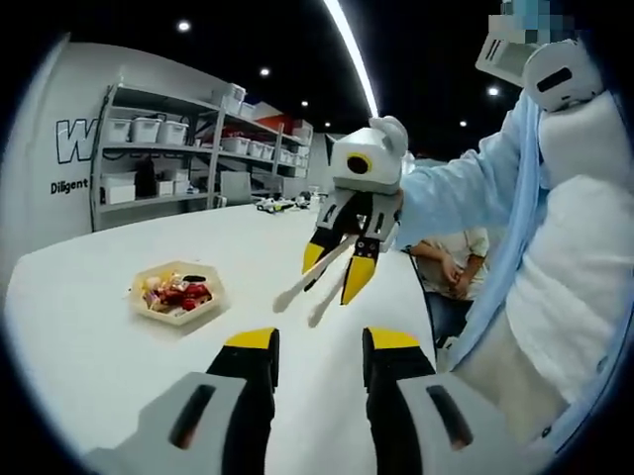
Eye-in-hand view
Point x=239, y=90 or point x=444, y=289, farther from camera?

point x=239, y=90

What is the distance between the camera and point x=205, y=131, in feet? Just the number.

8

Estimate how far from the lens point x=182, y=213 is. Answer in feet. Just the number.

8

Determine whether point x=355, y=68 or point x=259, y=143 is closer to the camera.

point x=355, y=68

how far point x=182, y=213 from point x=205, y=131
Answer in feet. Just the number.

4

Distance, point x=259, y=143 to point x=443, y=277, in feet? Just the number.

11

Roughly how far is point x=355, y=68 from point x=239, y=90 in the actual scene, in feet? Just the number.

5

